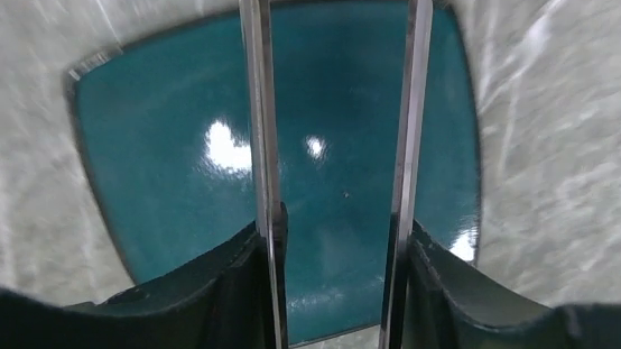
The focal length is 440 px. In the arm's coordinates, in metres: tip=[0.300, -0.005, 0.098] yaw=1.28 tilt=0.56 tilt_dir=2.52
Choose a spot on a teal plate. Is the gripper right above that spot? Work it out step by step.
Teal plate: pixel (160, 111)
Spot straight below the gripper: (317, 151)
Error right in the image ≈ -0.069 m
Error up in the image ≈ 0.023 m
Image right, in the arm's axes = (cos(yaw), sin(yaw)) = (cos(1.28), sin(1.28)) = (0.287, 0.958)
Image up, in the arm's axes = (-sin(yaw), cos(yaw)) = (-0.958, 0.287)
Move = error right × image right + error up × image up = -0.069 × (0.287, 0.958) + 0.023 × (-0.958, 0.287) = (-0.042, -0.060) m
New position = tip + move = (0.300, -0.005) + (-0.042, -0.060) = (0.258, -0.065) m
Length of the move = √((-0.042)² + (-0.060)²) = 0.073 m
Lined up (within 0.02 m)? 0.073 ≥ 0.02, so no
